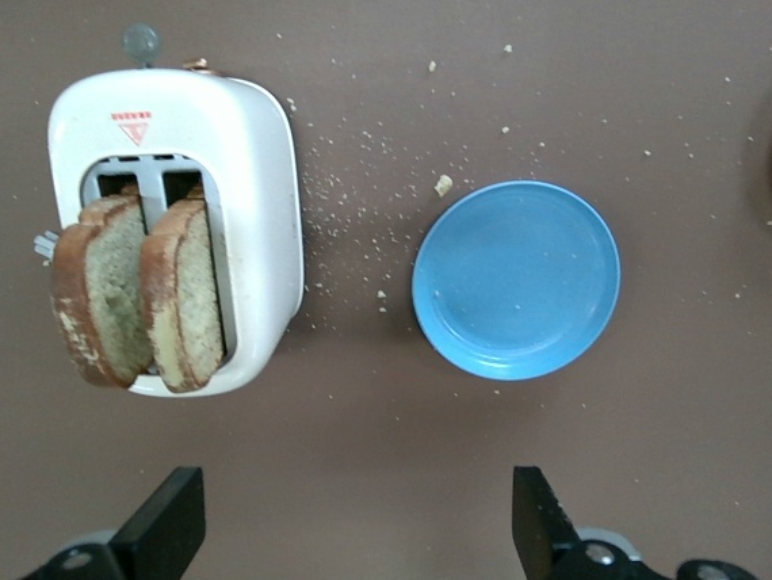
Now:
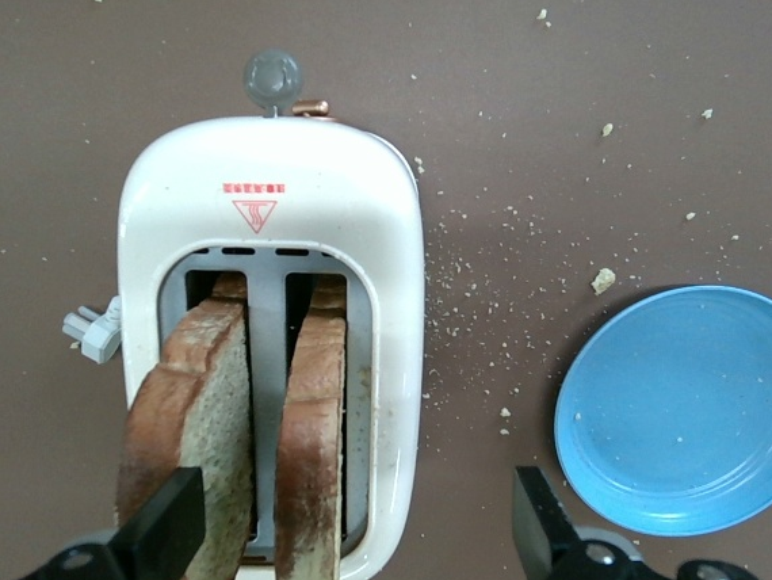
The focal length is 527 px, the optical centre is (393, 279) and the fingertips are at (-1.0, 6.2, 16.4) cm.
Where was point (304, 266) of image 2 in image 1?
[173, 167]
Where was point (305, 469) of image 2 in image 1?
[154, 265]
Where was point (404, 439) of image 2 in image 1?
[256, 282]
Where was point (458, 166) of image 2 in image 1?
[321, 102]
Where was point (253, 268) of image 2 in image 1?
[140, 170]
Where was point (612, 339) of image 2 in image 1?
[451, 228]
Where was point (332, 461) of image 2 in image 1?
[171, 262]
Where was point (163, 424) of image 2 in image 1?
[73, 247]
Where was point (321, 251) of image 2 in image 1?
[181, 154]
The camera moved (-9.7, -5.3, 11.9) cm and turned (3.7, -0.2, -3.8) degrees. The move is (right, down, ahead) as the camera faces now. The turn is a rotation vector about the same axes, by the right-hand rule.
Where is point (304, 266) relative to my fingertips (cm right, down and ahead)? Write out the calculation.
Same point in image 1: (173, 167)
Lens distortion: small
With the camera's turn undone = (173, 167) rotated by (-3.7, 0.2, 3.8) degrees = (185, 188)
Shift in x = 185 - 304 = -119 px
Pixels from centre = 185 - 393 = -208 px
Depth = (focal length * move right - pixels from centre * move ahead) / shift = (527 * (-9.7) - (-208) * 11.9) / (-119) = (-5111.9 - (-2475.2)) / (-119) = -2636.7 / (-119) = 22.2 cm
Right of the camera = (x - centre x) * depth / focal length = (304 - 393) * 22.2 / 527 = -3.7 cm
Down from the camera = (y - centre y) * depth / focal length = (266 - 279) * 22.2 / 527 = -0.5 cm
Offset = (right, down, depth) - fingertips = (-3.7, -0.5, 22.2) - (-1.0, 6.2, 16.4) = (-2.7, -6.7, 5.8) cm
Between the fingers? no
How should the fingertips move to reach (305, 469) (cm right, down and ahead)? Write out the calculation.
Same point in image 1: (154, 265)
Lens distortion: small
With the camera's turn undone = (154, 265) rotated by (-3.7, 0.2, 3.8) degrees = (157, 283)
Shift in y = 283 - 469 = -186 px
Pixels from centre = 283 - 279 = 4 px
Depth = (focal length * move down - pixels from centre * move ahead) / shift = (527 * (-5.3) - 4 * 11.9) / (-186) = (-2793.1 - 47.6) / (-186) = -2840.7 / (-186) = 15.3 cm
Right of the camera = (x - centre x) * depth / focal length = (305 - 393) * 15.3 / 527 = -2.6 cm
Down from the camera = (y - centre y) * depth / focal length = (469 - 279) * 15.3 / 527 = 5.5 cm
Offset = (right, down, depth) - fingertips = (-2.6, 5.5, 15.3) - (-1.0, 6.2, 16.4) = (-1.6, -0.7, -1.1) cm
Between the fingers? yes
